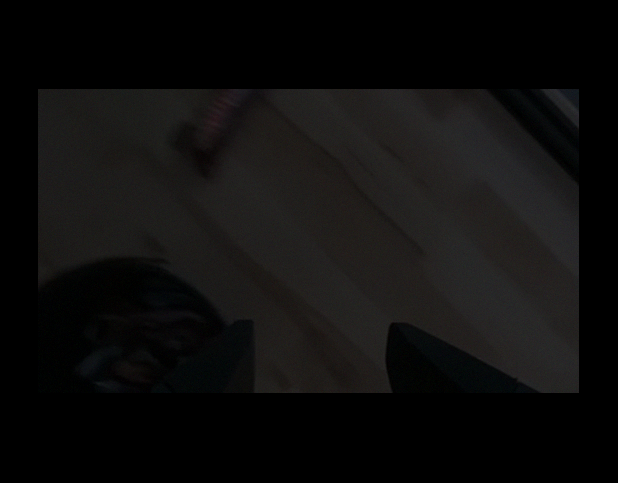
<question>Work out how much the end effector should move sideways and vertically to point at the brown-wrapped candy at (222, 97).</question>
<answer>Adjust 0.061 meters left and 0.048 meters up.</answer>
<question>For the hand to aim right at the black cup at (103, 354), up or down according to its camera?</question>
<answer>Down, as the camera sees it.</answer>
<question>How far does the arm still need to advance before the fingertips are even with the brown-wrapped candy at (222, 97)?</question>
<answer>0.279 meters more.</answer>
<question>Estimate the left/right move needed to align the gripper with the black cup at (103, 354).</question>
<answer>0.145 meters left, approximately.</answer>
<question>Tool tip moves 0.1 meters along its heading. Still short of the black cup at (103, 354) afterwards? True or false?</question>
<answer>true</answer>
